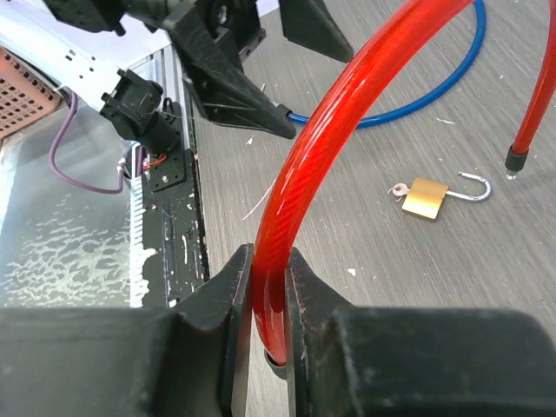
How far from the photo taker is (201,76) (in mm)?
257

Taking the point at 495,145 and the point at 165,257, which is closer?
the point at 495,145

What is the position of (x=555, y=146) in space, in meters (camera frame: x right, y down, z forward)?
(0.327, -0.077, 0.392)

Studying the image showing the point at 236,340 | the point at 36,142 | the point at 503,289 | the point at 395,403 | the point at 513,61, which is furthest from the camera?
the point at 36,142

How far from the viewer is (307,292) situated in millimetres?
92

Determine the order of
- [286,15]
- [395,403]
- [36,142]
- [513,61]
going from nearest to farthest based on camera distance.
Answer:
[395,403] → [286,15] → [513,61] → [36,142]

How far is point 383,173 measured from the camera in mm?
456

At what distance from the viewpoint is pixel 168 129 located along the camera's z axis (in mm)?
598

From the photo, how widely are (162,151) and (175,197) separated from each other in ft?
0.320

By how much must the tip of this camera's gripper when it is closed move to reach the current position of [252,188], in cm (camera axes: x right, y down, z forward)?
(-3.0, -5.4, 37.5)

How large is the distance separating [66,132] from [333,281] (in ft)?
2.382

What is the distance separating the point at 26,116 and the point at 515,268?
104.5 cm

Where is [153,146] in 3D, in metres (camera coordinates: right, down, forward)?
(-0.209, -0.115, 0.593)

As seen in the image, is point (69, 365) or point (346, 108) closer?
point (69, 365)

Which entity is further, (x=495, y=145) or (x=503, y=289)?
(x=495, y=145)

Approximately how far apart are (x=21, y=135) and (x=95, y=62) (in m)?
0.551

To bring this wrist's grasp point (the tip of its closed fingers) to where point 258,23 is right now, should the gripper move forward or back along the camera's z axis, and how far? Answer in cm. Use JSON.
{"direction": "forward", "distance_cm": 16.5}

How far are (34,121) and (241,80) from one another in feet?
2.805

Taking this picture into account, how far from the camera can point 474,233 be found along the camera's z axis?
0.383 metres

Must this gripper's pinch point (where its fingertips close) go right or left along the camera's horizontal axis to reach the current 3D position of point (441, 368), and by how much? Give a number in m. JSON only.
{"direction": "right", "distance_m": 0.017}

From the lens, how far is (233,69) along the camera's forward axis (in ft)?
0.813

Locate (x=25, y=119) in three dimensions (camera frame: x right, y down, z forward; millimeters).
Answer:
(-624, -234, 850)

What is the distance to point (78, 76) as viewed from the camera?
474 millimetres

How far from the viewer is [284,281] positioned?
0.119 metres

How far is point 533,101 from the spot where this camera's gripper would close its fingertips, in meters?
0.249

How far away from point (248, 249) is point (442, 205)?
1.135 ft

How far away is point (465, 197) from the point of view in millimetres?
397
